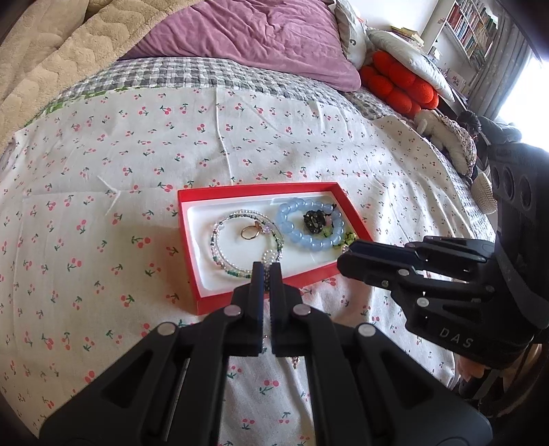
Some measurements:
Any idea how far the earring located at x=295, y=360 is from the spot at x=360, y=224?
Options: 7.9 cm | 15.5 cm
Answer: 15.5 cm
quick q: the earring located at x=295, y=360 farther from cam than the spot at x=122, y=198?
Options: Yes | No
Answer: No
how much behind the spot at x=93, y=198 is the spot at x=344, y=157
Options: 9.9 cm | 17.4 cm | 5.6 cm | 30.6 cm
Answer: 17.4 cm
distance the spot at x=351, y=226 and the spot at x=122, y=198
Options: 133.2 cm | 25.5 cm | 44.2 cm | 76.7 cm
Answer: 25.5 cm
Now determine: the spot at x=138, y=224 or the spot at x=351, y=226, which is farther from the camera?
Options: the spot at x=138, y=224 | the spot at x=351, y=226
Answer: the spot at x=351, y=226
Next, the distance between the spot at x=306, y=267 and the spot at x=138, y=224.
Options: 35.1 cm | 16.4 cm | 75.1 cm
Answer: 16.4 cm
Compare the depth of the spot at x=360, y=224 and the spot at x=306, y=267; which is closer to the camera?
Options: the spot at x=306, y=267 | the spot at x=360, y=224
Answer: the spot at x=306, y=267
